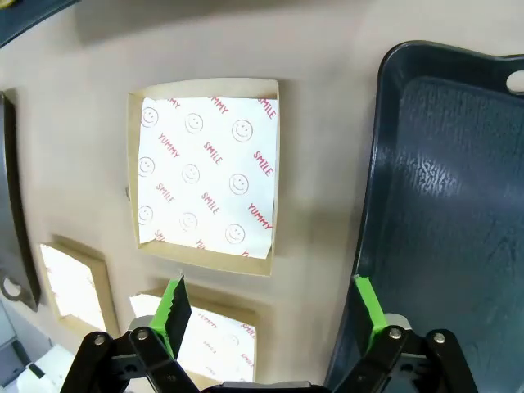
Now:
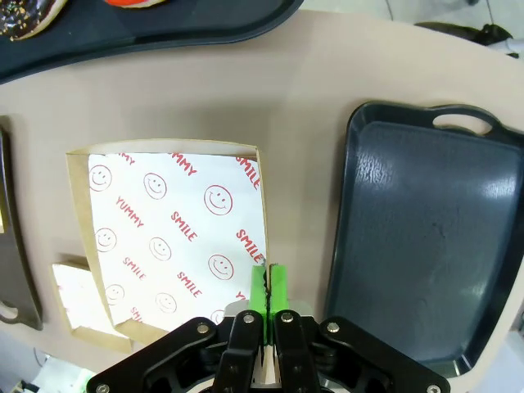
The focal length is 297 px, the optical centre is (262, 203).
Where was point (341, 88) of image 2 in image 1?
[371, 30]
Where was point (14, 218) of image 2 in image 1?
[13, 191]
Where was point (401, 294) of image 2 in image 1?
hidden
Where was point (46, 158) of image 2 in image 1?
[41, 129]
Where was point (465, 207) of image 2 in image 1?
out of view
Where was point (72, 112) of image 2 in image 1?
[64, 79]
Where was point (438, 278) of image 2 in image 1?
[499, 317]
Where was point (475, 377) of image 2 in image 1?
out of view
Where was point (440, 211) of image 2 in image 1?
[513, 221]
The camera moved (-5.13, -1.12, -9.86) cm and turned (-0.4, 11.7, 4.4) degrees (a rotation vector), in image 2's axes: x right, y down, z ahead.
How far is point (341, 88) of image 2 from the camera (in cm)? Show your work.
Same point in image 1: (371, 30)
Lens distortion: too large to triangulate
Depth ≈ 29.1 cm
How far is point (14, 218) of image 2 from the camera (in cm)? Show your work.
Same point in image 1: (13, 191)
Lens distortion: too large to triangulate
Depth ≈ 35.9 cm
